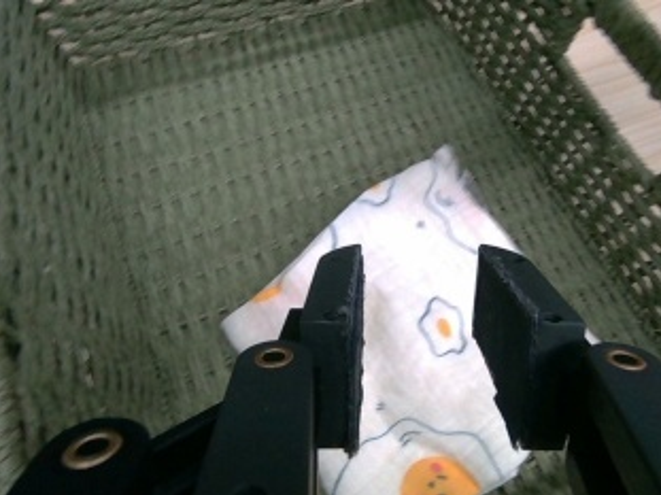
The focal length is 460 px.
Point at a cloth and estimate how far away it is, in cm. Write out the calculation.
Position in the image: (434, 457)
Edges: (329, 227), (494, 485)
Size in pixels = sqrt((494 - 329)**2 + (485 - 227)**2) = 306 px
Actual size ~ 14.6 cm
Distance from the camera = focal length * actual size / size in pixels = 460 * 14.6 / 306 = 21.9 cm
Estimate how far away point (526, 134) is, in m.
0.301
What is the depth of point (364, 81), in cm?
31.5
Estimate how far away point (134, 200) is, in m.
0.270
